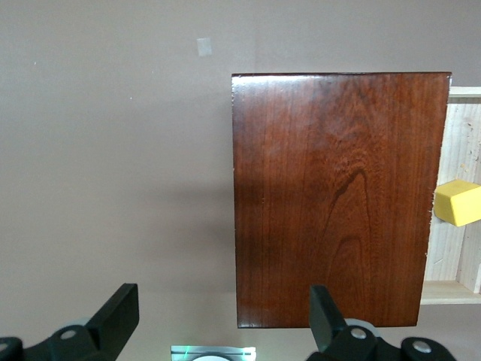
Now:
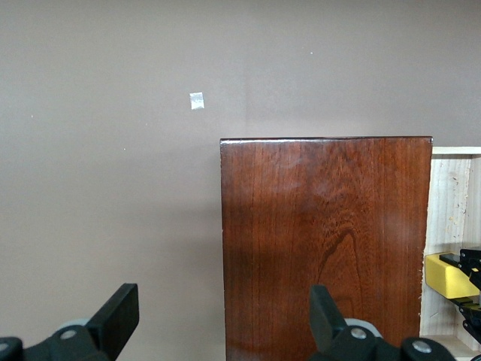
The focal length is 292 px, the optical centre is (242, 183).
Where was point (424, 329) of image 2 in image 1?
[428, 274]
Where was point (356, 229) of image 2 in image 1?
[368, 168]
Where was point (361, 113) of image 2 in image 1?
[375, 61]
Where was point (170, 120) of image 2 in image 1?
[178, 68]
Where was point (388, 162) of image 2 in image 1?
[404, 100]
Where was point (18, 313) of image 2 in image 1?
[34, 260]
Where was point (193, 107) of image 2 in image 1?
[200, 54]
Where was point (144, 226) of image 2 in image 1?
[153, 177]
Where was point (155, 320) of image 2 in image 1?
[165, 268]
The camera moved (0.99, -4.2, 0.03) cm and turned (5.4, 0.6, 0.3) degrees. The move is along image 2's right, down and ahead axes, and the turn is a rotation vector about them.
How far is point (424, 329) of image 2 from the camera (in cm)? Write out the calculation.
In image 1: (428, 274)
Lens distortion: small
Without the rotation = (428, 274) rotated by (-5.4, -0.6, -0.3) degrees = (431, 303)
Parallax in y = 303 - 329 = -26 px
Pixels from centre = 303 - 183 = 120 px
Depth = (focal length * move down - pixels from centre * move ahead) / parallax = (292 * (-4.2) - 120 * 0.03) / (-26) = (-1226.4 - 3.6) / (-26) = -1230 / (-26) = 47.3 cm
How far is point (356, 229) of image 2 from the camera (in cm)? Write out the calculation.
In image 1: (368, 168)
Lens distortion: small
Without the rotation = (368, 168) rotated by (-5.4, -0.6, -0.3) degrees = (364, 195)
Parallax in y = 195 - 229 = -34 px
Pixels from centre = 195 - 183 = 12 px
Depth = (focal length * move down - pixels from centre * move ahead) / parallax = (292 * (-4.2) - 12 * 0.03) / (-34) = (-1226.4 - 0.36) / (-34) = -1226.76 / (-34) = 36.1 cm
